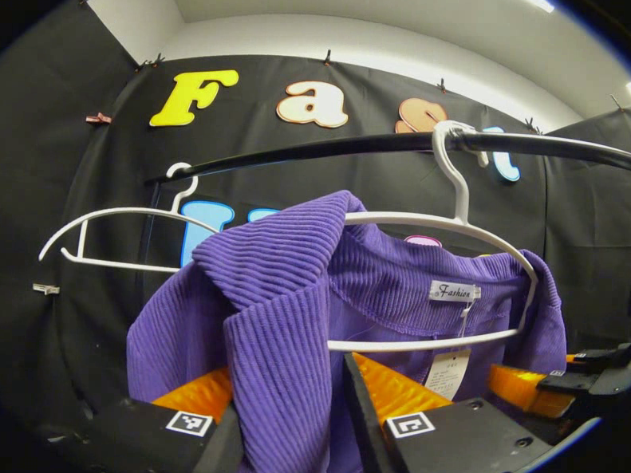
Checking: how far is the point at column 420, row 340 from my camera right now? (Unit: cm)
16.2 cm
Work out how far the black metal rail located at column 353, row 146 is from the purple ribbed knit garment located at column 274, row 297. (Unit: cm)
17.3 cm
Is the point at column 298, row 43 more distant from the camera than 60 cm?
Yes
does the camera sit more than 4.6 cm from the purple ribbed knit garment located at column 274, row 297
Yes
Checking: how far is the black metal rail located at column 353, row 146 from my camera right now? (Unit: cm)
20.9 cm
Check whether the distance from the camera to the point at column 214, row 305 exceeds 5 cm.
Yes
